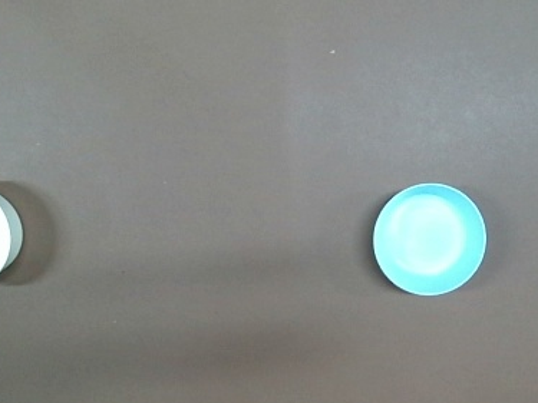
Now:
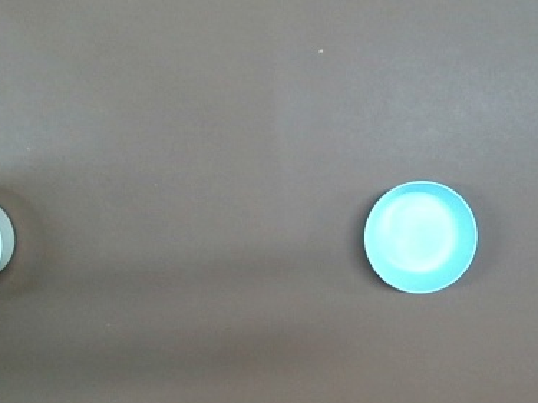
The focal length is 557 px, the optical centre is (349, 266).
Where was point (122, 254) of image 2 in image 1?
[130, 251]
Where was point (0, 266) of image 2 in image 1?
[8, 261]
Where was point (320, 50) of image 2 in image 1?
[332, 51]
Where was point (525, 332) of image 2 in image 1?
[531, 335]
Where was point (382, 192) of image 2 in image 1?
[392, 194]
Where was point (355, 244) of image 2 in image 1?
[363, 245]
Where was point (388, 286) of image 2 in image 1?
[395, 287]
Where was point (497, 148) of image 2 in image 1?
[506, 152]
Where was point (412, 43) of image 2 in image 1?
[424, 46]
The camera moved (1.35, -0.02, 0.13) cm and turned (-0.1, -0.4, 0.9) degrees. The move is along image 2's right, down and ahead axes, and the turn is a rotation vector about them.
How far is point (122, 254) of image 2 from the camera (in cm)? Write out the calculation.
Same point in image 1: (130, 251)
Lens distortion: small
Corrected for the turn = (130, 251) rotated by (0.1, 0.4, -0.9) degrees = (134, 253)
Disparity in x = 134 - 122 = 12 px
Pixels from centre = 134 - 349 = -215 px
Depth = (focal length * move right - pixels from centre * move ahead) / disparity = (557 * 1.35 - (-215) * 0.13) / 12 = (751.95 - (-27.95)) / 12 = 779.9 / 12 = 65.0 cm
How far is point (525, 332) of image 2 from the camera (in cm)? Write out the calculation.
Same point in image 1: (531, 335)
Lens distortion: small
Corrected for the turn = (531, 335) rotated by (0.1, 0.4, -0.9) degrees = (536, 331)
Disparity in x = 536 - 525 = 11 px
Pixels from centre = 536 - 349 = 187 px
Depth = (focal length * move right - pixels from centre * move ahead) / disparity = (557 * 1.35 - 187 * 0.13) / 11 = (751.95 - 24.31) / 11 = 727.64 / 11 = 66.1 cm
